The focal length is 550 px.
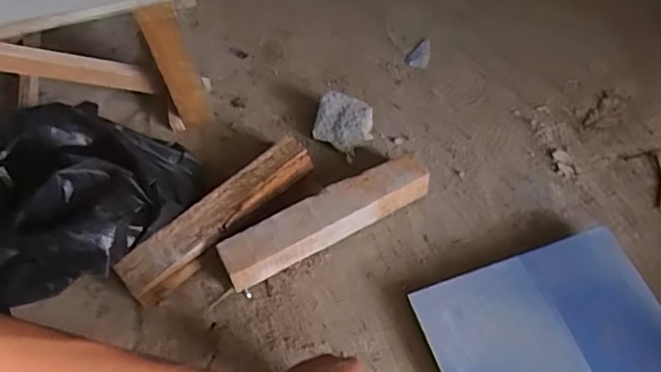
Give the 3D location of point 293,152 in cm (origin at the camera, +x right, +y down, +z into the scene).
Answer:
(-4.3, -3.8, 64.2)

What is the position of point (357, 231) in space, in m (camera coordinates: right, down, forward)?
(0.030, 0.052, 0.628)

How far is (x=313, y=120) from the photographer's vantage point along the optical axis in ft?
2.333

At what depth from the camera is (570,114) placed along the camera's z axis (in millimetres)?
705

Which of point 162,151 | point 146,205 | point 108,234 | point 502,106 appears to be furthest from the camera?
point 502,106

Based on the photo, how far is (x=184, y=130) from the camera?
0.723 m

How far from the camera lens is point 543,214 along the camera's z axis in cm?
63.1

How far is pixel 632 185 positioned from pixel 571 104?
132 millimetres

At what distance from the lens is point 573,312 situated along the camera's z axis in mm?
538

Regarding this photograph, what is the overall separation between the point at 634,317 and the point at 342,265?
292mm

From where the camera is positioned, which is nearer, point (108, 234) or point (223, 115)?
point (108, 234)

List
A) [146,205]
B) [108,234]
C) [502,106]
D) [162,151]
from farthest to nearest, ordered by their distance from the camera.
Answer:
[502,106]
[162,151]
[146,205]
[108,234]

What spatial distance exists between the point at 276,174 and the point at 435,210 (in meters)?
0.189

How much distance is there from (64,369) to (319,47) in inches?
23.49

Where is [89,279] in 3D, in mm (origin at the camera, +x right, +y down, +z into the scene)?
(-264, 103, 611)

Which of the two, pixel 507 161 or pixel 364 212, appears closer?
pixel 364 212

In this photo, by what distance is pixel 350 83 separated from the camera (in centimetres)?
75.1

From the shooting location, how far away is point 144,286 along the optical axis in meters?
0.571

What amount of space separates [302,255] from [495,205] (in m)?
0.232

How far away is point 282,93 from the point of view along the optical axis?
747mm

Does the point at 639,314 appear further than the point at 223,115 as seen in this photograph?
No

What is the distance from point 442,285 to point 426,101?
0.879 ft

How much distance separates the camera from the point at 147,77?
0.704 metres
